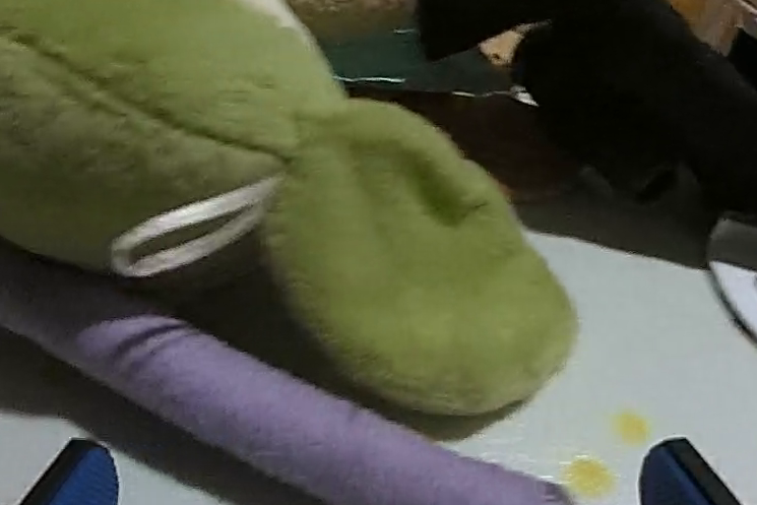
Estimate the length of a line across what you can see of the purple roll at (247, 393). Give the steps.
Actual size ≈ 2.4 cm
Endpoints: (220, 450), (263, 361)
Apparent size = √((263 − 220)² + (450 − 361)²) = 99 px
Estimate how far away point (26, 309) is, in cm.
14.5
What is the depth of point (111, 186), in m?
0.119
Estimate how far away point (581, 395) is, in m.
0.191
